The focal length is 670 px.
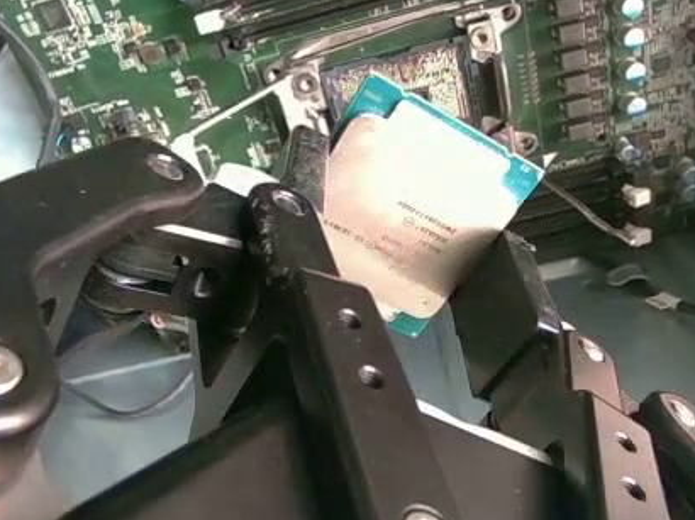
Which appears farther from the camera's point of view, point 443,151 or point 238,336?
point 443,151

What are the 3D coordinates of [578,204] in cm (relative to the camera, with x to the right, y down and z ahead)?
(10.4, -2.5, 29.8)

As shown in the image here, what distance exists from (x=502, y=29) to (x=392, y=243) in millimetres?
149

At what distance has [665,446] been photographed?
10.7 cm

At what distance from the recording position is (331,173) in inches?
5.50

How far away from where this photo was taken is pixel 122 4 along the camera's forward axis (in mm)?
253

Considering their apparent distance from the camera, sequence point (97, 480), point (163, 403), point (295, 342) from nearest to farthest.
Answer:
point (295, 342) < point (97, 480) < point (163, 403)

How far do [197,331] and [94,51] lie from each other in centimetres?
19.4

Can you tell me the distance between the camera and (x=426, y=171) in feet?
0.462

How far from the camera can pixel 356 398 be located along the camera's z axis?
2.92 inches

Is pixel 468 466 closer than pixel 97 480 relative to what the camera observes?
Yes

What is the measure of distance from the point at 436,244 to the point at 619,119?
6.79 inches

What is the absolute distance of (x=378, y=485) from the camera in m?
0.065

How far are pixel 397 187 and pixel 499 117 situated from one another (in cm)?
15.2

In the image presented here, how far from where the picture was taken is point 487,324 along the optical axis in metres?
0.140

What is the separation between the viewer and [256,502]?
0.066 m

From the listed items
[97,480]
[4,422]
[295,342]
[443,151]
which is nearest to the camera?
[4,422]

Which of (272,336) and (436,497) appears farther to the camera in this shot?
(272,336)

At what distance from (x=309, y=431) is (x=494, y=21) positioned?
22.2 centimetres

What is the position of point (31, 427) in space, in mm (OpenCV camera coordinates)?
(-29, 15, 61)

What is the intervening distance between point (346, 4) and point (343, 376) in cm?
20.7

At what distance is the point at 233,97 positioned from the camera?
27.4 centimetres

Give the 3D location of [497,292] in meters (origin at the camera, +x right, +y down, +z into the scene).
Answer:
(0.032, 0.007, 0.141)
